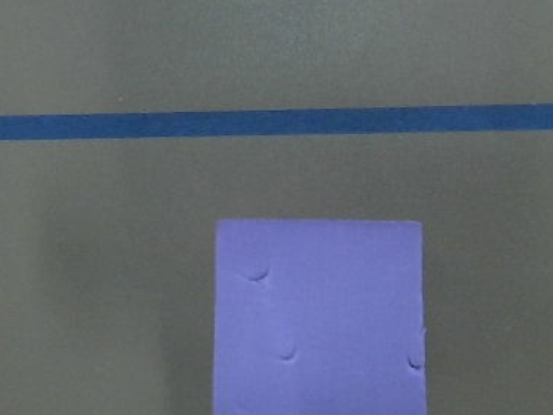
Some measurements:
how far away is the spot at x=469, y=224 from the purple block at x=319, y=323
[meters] 0.094 m
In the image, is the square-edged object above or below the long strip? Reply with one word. Below
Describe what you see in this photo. A purple block with a few small dents in it sits on a plain grey surface, partly cut off by the bottom edge of the photo. A straight strip of blue, which looks like tape, runs across the surface from one side of the photo to the other.
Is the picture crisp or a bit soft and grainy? It is a bit soft and grainy, with dim lighting.
